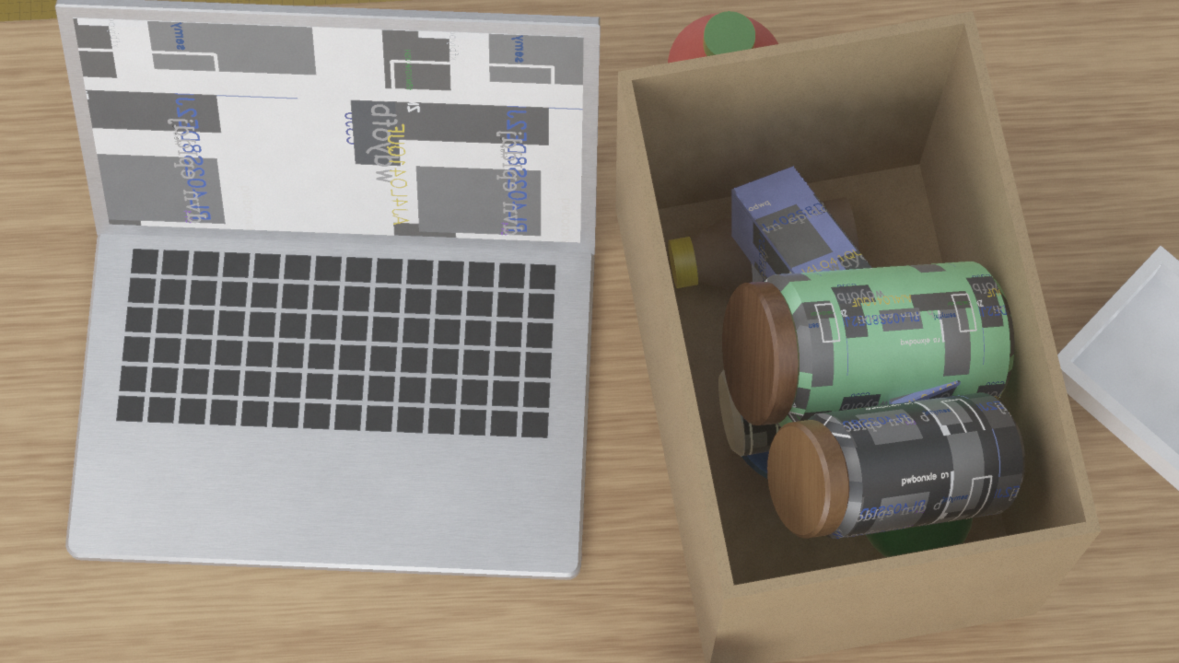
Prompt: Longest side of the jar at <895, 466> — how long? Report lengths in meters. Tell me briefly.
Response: Around 0.14 m, longest side.

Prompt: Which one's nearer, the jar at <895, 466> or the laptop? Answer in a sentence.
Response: The jar is the nearer one.

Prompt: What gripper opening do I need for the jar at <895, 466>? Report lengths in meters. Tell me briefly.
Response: Approximately 0.07 m.

